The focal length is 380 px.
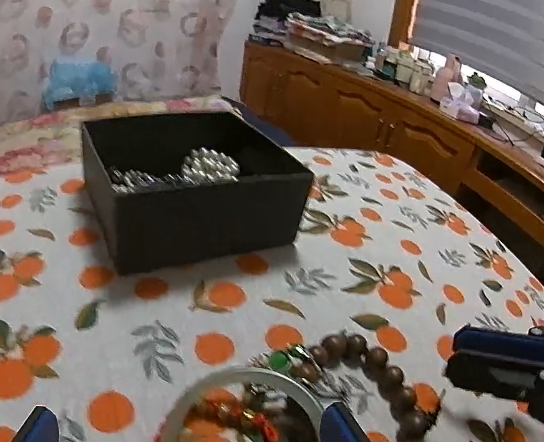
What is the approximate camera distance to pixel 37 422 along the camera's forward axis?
80mm

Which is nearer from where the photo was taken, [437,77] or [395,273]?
[395,273]

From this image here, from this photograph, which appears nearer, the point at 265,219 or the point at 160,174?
the point at 265,219

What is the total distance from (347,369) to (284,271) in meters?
0.08

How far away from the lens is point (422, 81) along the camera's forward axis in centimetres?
163.9

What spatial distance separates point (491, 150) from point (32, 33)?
2062mm

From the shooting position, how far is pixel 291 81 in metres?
1.98

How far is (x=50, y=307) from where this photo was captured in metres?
0.18

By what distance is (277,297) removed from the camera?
0.23 metres

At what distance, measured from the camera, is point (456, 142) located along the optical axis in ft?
4.21

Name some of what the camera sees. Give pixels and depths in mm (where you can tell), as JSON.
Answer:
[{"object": "brown bead bracelet", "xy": [385, 376]}, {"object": "wooden cabinet", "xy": [410, 133], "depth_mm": 1450}, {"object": "black box", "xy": [210, 221], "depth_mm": 223}]

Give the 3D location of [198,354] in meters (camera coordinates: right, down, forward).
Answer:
(-0.036, 0.066, 0.179)

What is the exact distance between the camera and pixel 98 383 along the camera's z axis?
150 millimetres

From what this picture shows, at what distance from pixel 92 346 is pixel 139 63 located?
2088 mm

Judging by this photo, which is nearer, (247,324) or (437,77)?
(247,324)

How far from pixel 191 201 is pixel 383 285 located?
14.7cm

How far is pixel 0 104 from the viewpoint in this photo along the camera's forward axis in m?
1.58

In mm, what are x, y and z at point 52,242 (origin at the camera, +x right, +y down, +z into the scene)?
(-144, 9, 224)
